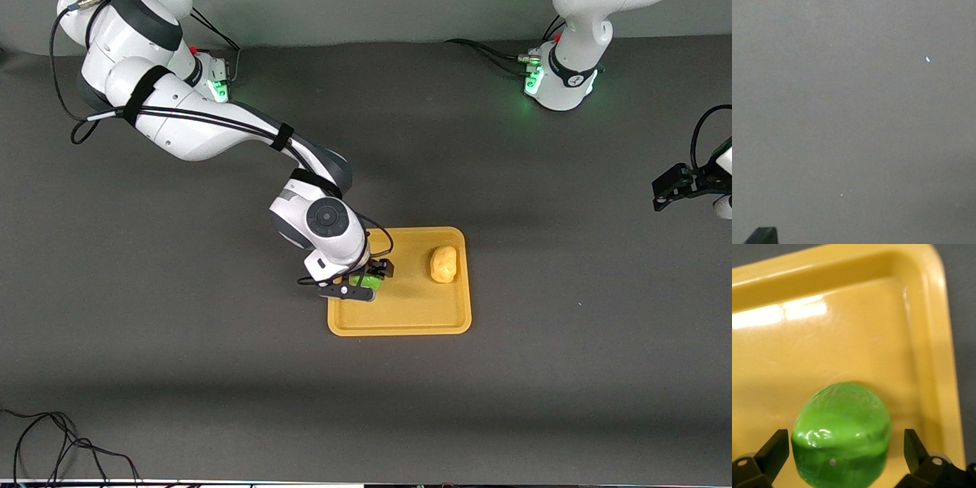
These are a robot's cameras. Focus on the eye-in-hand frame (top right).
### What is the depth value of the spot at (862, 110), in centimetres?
54.5

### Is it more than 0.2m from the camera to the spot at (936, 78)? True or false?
true

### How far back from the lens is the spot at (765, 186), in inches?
23.1

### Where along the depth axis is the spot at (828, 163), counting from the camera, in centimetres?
56.5

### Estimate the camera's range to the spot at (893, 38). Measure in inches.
20.6

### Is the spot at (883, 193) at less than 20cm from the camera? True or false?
false

